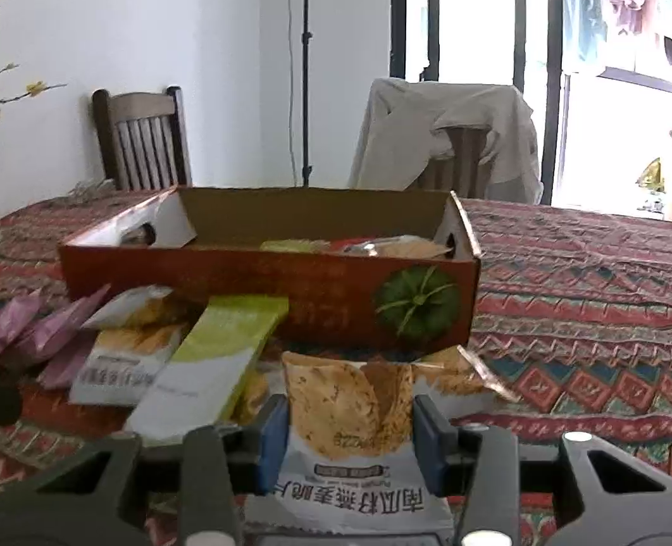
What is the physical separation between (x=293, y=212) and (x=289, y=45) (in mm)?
1713

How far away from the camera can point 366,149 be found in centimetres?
136.2

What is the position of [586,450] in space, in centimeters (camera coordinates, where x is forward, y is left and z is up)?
(7.5, -4.7, -3.3)

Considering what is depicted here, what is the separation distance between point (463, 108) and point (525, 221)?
0.690 m

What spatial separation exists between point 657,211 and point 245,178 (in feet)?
10.992

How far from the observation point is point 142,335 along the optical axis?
27.4 cm

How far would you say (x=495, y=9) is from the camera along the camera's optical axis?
1927mm

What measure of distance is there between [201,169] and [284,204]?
1177 mm

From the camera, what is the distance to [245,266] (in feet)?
1.046

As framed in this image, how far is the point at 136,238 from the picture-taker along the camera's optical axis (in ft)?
1.495

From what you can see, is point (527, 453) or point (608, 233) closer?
point (527, 453)

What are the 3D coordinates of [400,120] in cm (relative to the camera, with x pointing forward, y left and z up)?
(130.9, -18.3, 44.3)

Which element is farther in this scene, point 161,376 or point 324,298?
point 324,298

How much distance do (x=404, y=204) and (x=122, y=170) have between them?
0.832m

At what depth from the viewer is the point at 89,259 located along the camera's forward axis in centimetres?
33.8

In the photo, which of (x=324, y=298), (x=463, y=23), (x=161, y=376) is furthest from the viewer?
(x=463, y=23)

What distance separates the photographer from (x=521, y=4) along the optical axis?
184.0 cm

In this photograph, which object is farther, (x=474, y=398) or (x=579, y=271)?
(x=579, y=271)

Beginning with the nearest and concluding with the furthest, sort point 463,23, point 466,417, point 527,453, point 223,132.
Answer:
1. point 527,453
2. point 466,417
3. point 223,132
4. point 463,23

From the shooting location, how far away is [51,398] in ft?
0.870

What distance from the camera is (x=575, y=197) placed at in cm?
339.0

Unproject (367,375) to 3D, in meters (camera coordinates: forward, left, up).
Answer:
(0.147, -0.010, -0.032)

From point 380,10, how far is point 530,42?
72.0 centimetres
